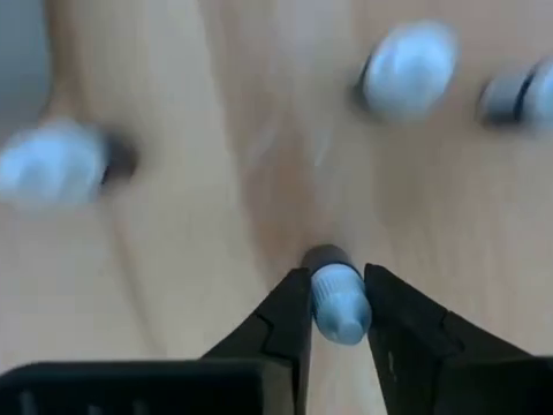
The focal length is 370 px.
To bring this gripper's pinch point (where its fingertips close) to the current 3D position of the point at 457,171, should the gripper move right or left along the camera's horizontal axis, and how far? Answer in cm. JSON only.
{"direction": "right", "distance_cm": 4.6}

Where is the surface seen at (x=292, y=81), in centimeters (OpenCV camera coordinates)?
(0.5, -4.0, 12.0)

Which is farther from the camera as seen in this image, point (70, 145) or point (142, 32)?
point (142, 32)

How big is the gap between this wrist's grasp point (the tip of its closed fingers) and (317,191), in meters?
0.032

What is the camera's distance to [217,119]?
12.2 cm

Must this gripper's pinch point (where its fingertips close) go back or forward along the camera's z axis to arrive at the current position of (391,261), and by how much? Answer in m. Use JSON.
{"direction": "forward", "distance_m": 0.024}

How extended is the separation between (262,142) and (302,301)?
6.1 centimetres

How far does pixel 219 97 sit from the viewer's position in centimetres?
12.1

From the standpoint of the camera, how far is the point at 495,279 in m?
0.134

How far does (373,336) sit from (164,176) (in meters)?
0.082

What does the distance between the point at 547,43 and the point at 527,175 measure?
4.4 centimetres

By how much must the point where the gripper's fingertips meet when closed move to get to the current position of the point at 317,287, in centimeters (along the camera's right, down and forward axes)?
(-0.6, 0.0, -1.4)

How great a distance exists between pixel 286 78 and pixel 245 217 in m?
0.047

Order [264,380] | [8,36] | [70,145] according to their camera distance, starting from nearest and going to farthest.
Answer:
[264,380]
[70,145]
[8,36]

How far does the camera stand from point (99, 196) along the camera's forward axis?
0.127m

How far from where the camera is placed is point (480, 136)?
0.404 ft

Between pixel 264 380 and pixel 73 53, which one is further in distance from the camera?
pixel 73 53

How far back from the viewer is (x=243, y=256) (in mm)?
132

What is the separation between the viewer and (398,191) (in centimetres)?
12.7

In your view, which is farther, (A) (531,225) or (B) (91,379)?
(A) (531,225)

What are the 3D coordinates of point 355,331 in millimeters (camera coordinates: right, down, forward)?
(19, 30, 88)

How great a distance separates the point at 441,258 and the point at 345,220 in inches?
1.53

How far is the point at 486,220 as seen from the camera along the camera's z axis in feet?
0.424

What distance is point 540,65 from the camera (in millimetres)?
118

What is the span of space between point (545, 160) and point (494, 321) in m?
0.062

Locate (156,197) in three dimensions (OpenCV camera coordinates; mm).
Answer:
(-40, -3, 127)

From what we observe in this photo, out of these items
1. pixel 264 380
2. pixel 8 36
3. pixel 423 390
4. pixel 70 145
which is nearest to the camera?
pixel 264 380
